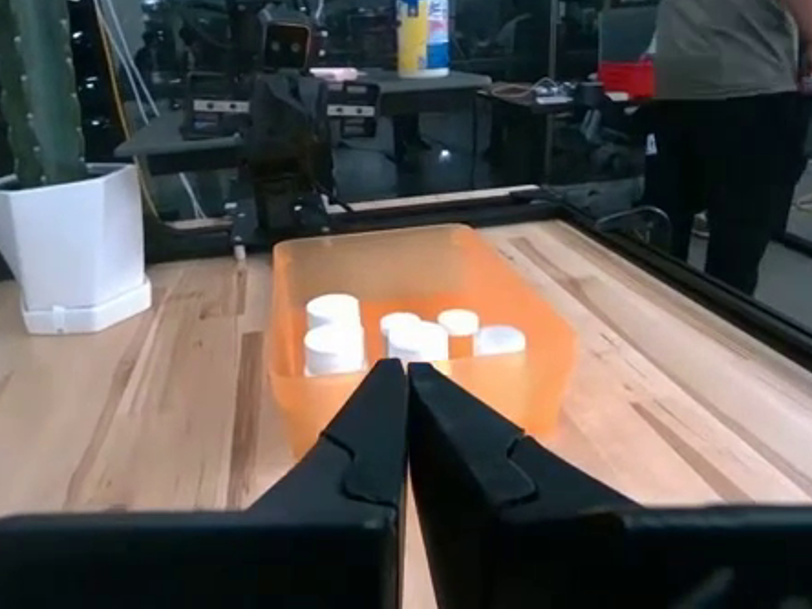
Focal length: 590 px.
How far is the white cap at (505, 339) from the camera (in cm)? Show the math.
Actual size: about 3.1 cm
Endpoints: (473, 341), (524, 338)
Apparent size = sqrt((524 - 473)^2 + (341 - 338)^2) = 51 px
Distance = focal length * actual size / apparent size = 590 * 3.1 / 51 = 35.9 cm
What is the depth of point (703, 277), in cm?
54.4
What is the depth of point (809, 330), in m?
0.439
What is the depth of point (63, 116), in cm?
53.0
